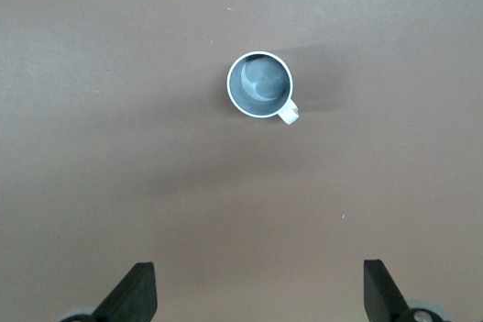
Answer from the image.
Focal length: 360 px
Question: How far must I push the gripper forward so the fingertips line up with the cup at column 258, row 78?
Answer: 39.0 cm

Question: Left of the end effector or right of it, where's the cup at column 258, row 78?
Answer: Left

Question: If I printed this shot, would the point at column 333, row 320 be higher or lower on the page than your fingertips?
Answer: Lower

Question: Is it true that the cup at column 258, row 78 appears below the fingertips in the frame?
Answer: No

